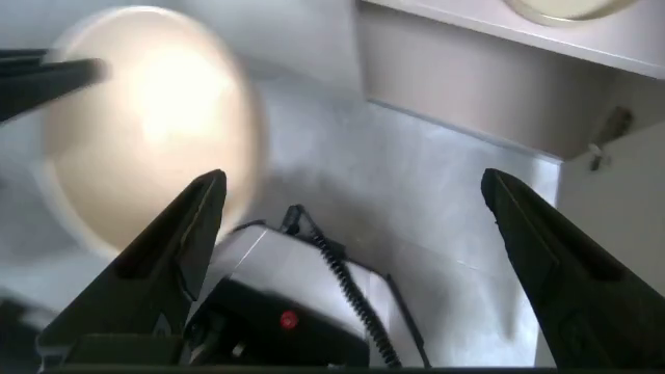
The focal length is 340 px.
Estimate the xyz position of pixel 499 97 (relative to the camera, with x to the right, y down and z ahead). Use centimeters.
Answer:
(30.9, -16.1, 61.9)

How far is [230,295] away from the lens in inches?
21.45

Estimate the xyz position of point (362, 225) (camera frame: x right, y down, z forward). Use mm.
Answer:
(72, 94, 779)

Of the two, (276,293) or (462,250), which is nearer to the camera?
(276,293)

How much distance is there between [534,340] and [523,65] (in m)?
0.547

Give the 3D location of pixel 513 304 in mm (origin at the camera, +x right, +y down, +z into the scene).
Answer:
(386, 253, 711)

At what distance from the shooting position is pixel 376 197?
2.571 feet

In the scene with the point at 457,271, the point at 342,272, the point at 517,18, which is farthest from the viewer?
the point at 457,271

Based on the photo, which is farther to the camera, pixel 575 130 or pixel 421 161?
pixel 421 161

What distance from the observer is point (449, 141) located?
775 millimetres

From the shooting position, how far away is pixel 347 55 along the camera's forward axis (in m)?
0.510

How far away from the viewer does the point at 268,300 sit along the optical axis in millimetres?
537

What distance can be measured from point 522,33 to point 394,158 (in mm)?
443

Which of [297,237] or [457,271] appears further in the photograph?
[457,271]

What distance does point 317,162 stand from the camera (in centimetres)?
81.5

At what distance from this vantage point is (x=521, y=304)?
70.8 centimetres

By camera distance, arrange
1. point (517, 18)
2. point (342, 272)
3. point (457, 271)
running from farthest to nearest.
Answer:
point (457, 271) → point (342, 272) → point (517, 18)

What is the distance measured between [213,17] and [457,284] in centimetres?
69.7

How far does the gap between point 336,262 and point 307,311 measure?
9.1cm

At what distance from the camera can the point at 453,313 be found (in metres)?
0.725

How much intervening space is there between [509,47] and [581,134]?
0.200m

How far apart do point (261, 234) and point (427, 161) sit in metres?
0.425

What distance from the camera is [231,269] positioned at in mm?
552
